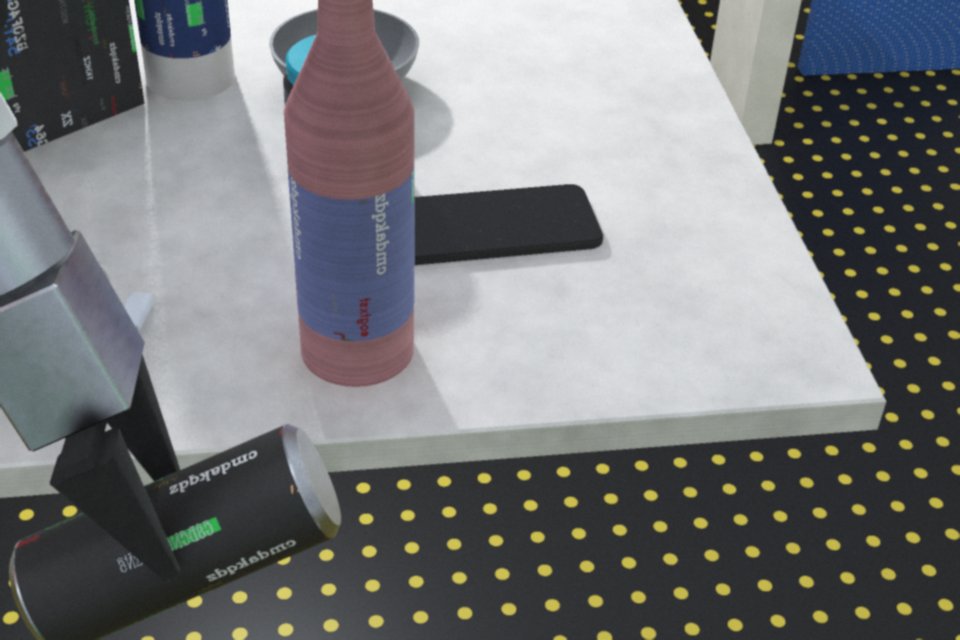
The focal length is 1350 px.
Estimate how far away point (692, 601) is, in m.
1.749
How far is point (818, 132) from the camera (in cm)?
261.4
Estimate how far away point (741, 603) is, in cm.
174.9
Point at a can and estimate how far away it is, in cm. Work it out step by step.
Location: (203, 531)
Opposite edges: (17, 607), (327, 473)
Size in the image = √((327 − 17)² + (607 − 473)²) = 338 px
Actual size ≈ 13.9 cm
Distance = focal length × actual size ÷ size in the image = 1350 × 13.9 ÷ 338 = 55.5 cm
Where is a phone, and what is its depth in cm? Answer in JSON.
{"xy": [503, 224], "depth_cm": 100.2}
